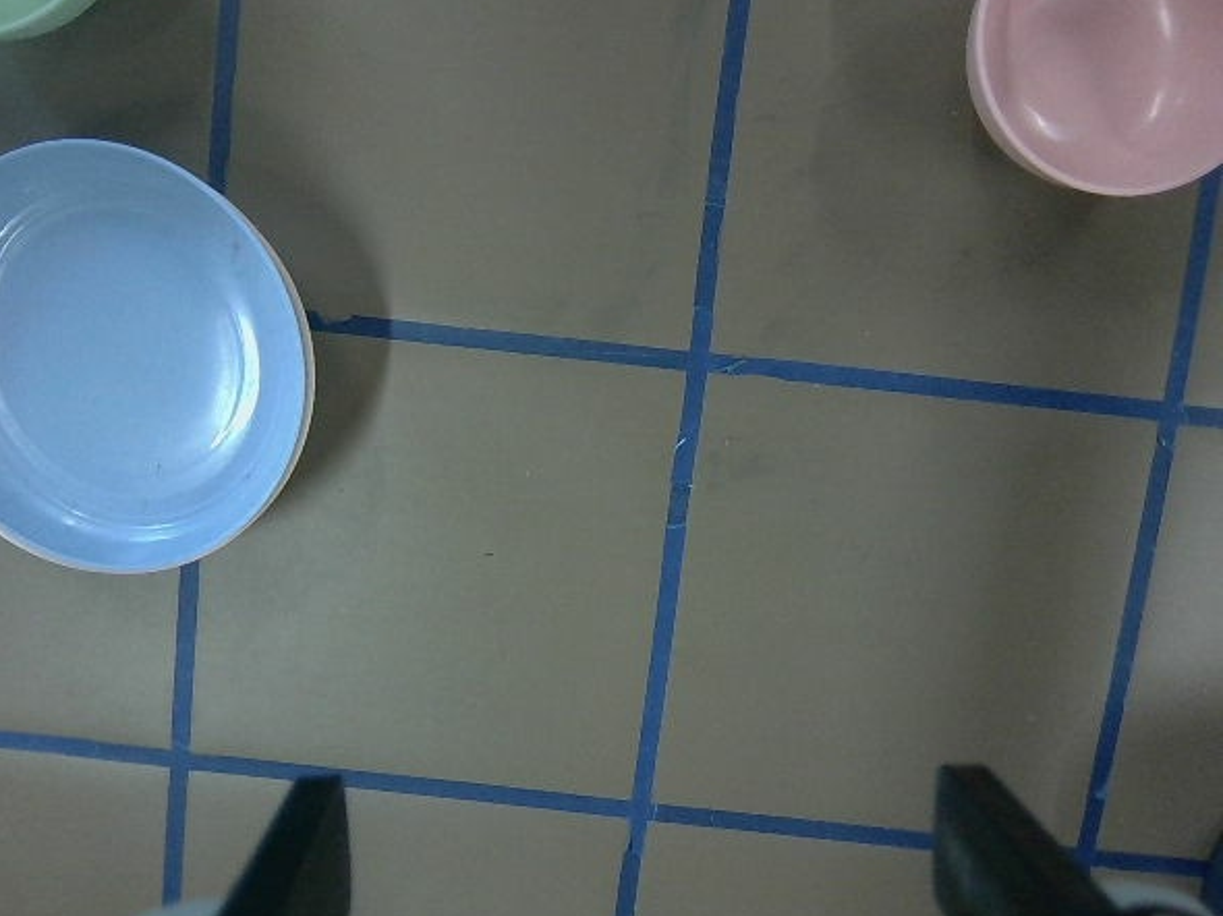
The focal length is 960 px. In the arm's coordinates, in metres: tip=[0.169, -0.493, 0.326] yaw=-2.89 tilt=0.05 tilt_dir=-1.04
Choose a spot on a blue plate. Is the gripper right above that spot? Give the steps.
Blue plate: pixel (106, 342)
Going straight down, the gripper lands at: (599, 518)
Gap right in the image ≈ -0.244 m
Gap up in the image ≈ 0.096 m
Image right, in the arm's axes = (cos(yaw), sin(yaw)) = (cos(-2.89), sin(-2.89)) = (-0.969, -0.249)
Image up, in the arm's axes = (-sin(yaw), cos(yaw)) = (0.249, -0.969)
Move = gap right × image right + gap up × image up = -0.244 × (-0.969, -0.249) + 0.096 × (0.249, -0.969) = (0.260, -0.032) m
Goal = tip + move = (0.169, -0.493) + (0.260, -0.032) = (0.429, -0.525) m
Length of the move = √(0.260² + (-0.032)²) = 0.262 m
Lined up (within 0.02 m)? 0.262 ≥ 0.02, so no
